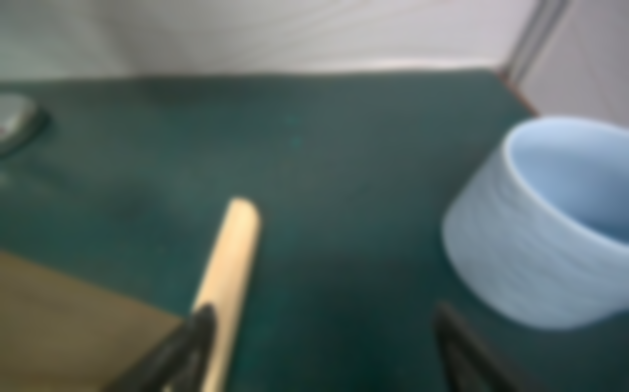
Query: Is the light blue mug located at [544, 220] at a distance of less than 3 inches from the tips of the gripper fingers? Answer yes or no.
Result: no
